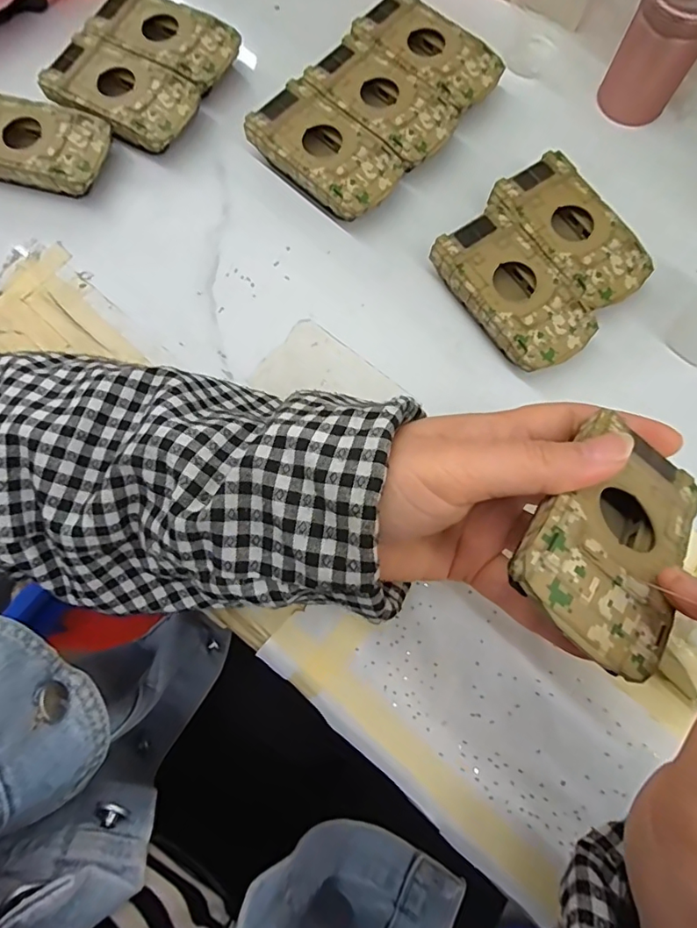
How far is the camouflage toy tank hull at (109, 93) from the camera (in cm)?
32.4
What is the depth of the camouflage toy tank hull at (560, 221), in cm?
29.6
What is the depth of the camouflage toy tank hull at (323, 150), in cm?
31.1
